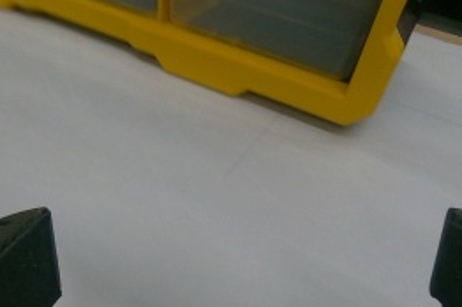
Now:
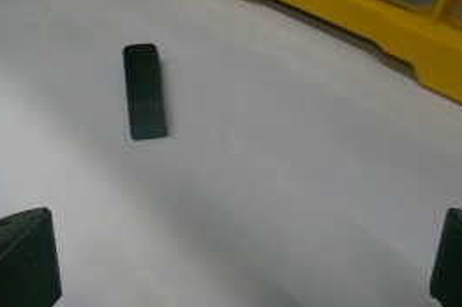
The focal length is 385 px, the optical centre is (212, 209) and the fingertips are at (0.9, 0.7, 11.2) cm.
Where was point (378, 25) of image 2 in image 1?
[125, 28]
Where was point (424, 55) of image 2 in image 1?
[161, 48]
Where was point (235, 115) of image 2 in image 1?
[2, 101]
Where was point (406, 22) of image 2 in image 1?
[143, 24]
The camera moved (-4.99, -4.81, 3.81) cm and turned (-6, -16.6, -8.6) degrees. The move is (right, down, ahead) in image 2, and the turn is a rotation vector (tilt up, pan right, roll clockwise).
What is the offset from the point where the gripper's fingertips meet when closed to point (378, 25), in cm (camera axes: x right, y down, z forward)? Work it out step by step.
Same point in image 1: (125, 28)
Lens distortion: small
With the camera's turn undone = (125, 28) rotated by (6, 16.6, 8.6) degrees = (268, -24)
Disparity in x = 268 − 378 = -110 px
Pixels from centre = 268 − 212 = 56 px
Depth = (focal length × move right − pixels from centre × move ahead) / disparity = (385 × (-4.99) − 56 × 3.81) / (-110) = (-1921.15 − 213.36) / (-110) = -2134.51 / (-110) = 19.4 cm
Right of the camera = (x − centre x) × depth / focal length = (378 − 212) × 19.4 / 385 = 8.4 cm
Down from the camera = (y − centre y) × depth / focal length = (25 − 209) × 19.4 / 385 = -9.3 cm
From the fingertips = (right, down, depth) − fingertips = (8.4, -9.3, 19.4) − (0.9, 0.7, 11.2) = (7.5, -10.0, 8.2) cm
Between the fingers? no
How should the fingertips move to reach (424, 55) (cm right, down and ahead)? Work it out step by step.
Same point in image 1: (161, 48)
Lens distortion: small
With the camera's turn undone = (161, 48) rotated by (6, 16.6, 8.6) degrees = (303, -2)
Disparity in x = 303 − 424 = -121 px
Pixels from centre = 303 − 212 = 91 px
Depth = (focal length × move right − pixels from centre × move ahead) / disparity = (385 × (-4.99) − 91 × 3.81) / (-121) = (-1921.15 − 346.71) / (-121) = -2267.86 / (-121) = 18.7 cm
Right of the camera = (x − centre x) × depth / focal length = (424 − 212) × 18.7 / 385 = 10.3 cm
Down from the camera = (y − centre y) × depth / focal length = (55 − 209) × 18.7 / 385 = -7.5 cm
From the fingertips = (right, down, depth) − fingertips = (10.3, -7.5, 18.7) − (0.9, 0.7, 11.2) = (9.4, -8.2, 7.5) cm
Between the fingers? no
